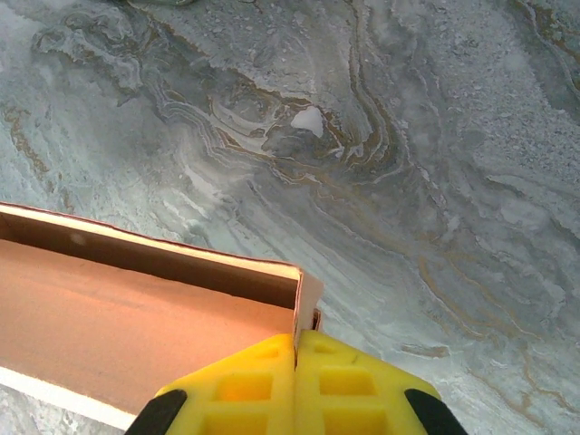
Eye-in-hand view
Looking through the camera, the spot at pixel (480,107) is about 20.8 cm away.
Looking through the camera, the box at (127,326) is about 11.1 cm away.
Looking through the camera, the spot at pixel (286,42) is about 23.5 cm away.
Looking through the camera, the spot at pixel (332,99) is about 22.3 cm away.
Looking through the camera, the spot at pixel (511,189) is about 19.7 cm away.
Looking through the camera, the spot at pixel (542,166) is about 19.7 cm away.
